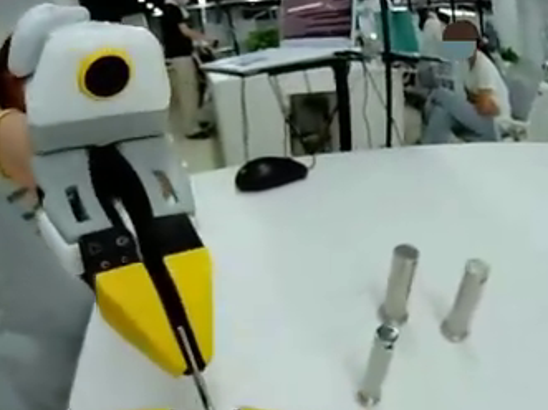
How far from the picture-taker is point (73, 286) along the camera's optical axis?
0.976 ft

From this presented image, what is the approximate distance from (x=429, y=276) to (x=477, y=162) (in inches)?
15.38

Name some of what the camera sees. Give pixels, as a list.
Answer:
- cotter pin (201, 392)

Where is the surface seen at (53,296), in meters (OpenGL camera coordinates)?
(-0.202, -0.082, -0.269)

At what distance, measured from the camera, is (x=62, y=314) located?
26.7 centimetres

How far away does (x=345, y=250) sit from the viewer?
35.9 centimetres

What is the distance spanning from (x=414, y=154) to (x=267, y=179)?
0.303 meters

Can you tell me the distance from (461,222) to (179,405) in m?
0.378

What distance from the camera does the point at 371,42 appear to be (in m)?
2.317

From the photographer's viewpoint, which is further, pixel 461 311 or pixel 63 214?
pixel 461 311

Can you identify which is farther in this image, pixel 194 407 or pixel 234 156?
pixel 234 156

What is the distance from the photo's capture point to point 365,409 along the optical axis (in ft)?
0.642

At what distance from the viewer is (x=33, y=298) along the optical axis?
0.246m

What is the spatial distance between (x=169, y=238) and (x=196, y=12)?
5689 millimetres

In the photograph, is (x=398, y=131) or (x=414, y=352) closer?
(x=414, y=352)

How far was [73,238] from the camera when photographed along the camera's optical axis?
0.127 metres

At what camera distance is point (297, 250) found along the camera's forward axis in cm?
36.4

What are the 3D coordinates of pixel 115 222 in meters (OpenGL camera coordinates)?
(-0.070, -0.007, -0.144)
